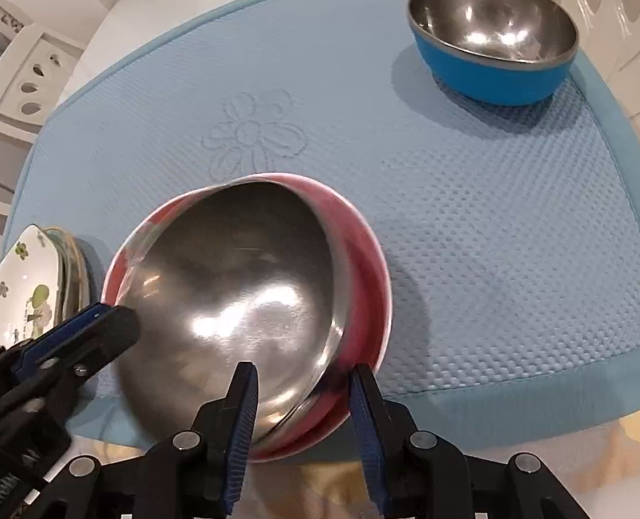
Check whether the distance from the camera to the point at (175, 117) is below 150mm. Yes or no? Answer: no
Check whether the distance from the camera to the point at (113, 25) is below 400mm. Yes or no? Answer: no
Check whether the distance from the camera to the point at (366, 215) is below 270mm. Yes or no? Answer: yes
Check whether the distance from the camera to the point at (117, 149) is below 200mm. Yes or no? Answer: no
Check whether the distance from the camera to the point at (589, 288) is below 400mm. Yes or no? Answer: yes
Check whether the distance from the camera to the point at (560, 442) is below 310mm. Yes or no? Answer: yes
